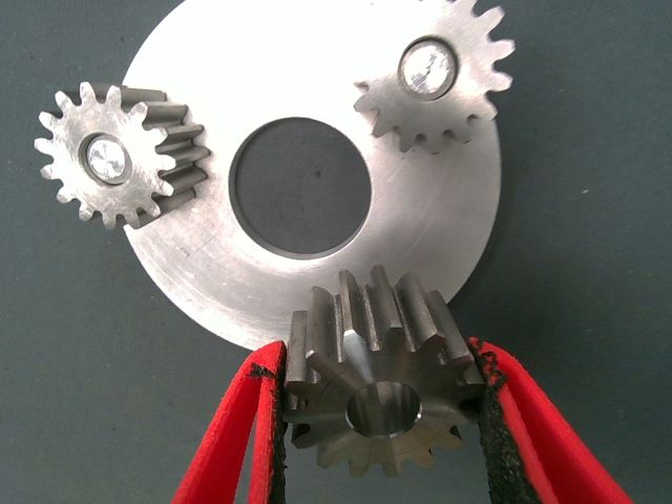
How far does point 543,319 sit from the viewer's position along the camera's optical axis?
16.7cm

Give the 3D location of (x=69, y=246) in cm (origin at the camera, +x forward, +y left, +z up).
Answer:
(16.8, 11.5, 0.0)

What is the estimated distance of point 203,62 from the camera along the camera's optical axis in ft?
0.439

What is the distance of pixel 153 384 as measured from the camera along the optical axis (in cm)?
18.8

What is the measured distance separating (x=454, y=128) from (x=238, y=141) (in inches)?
2.96

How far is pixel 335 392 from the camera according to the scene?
81mm

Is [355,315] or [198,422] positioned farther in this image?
[198,422]

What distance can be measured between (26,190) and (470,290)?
185mm

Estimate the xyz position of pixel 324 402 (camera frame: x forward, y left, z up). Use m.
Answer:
(0.082, 0.004, -0.032)

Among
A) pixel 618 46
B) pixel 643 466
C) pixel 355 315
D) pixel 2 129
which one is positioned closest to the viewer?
pixel 355 315

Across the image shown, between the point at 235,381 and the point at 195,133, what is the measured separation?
9.2 cm

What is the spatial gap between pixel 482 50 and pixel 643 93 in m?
0.071

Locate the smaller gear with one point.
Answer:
[382,383]

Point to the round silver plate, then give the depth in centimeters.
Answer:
[201,279], 16.1 centimeters

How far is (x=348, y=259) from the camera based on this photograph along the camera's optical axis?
156 millimetres

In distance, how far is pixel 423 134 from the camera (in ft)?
0.385

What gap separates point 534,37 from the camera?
13.3 cm

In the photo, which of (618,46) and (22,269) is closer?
(618,46)

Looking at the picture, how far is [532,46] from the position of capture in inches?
5.27
